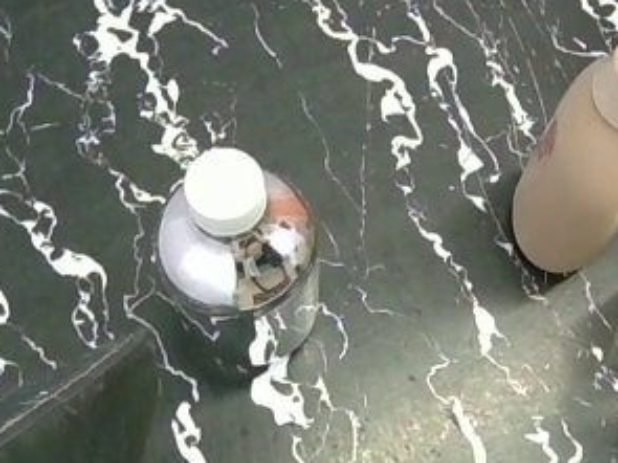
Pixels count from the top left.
distance from camera to the point at (11, 436): 10.0 cm
depth order the point at (300, 114) vs the point at (610, 68) - farther: the point at (300, 114)
the point at (600, 128) z distance from camera: 37.0 cm
the point at (508, 447) camera range: 44.7 cm
nearer of the point at (562, 223) and the point at (34, 252): the point at (562, 223)
